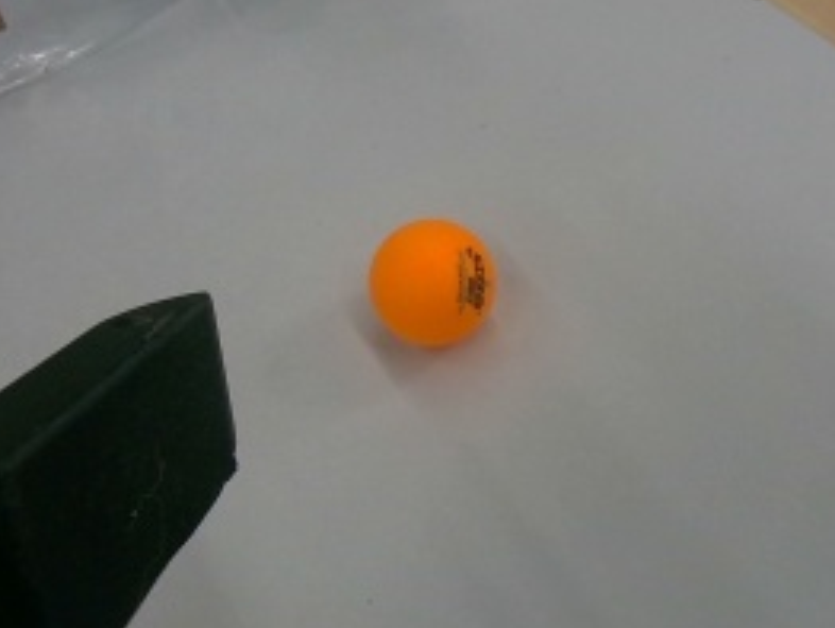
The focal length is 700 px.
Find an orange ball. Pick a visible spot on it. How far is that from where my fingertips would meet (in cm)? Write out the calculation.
Where the fingertips would meet: at (576, 368), depth ≈ 11.2 cm
Orange ball: at (435, 282), depth ≈ 20.5 cm
Ahead = object depth − fingertip depth = 20.5 − 11.2 = 9.3 cm
Right of the fingertips ≈ -3.4 cm
Down from the fingertips ≈ -2.0 cm
Total distance = √(ahead² + right² + down²) = √(9.3² + (-3.4)² + (-2.0)²) = 10.1 cm
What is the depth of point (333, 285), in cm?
24.4
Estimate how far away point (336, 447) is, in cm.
21.3
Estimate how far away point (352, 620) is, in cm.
18.7
